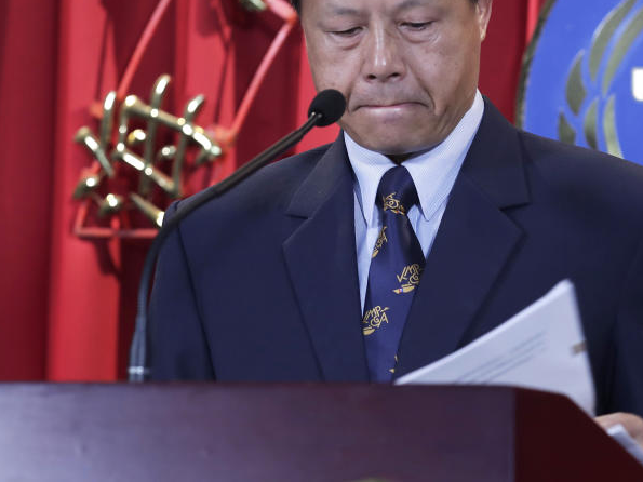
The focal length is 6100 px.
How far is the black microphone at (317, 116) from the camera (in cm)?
448.5
